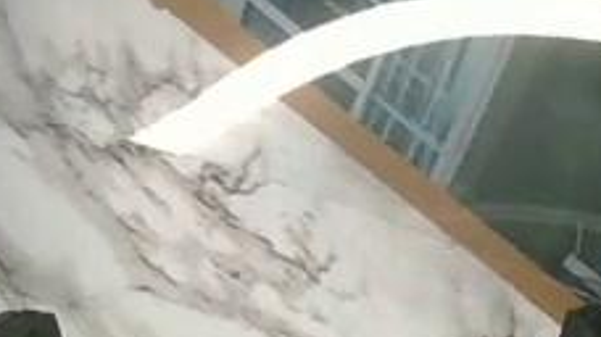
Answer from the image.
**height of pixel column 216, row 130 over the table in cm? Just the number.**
0.0

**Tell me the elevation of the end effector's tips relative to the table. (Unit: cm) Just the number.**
6.5

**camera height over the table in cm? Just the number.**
14.9

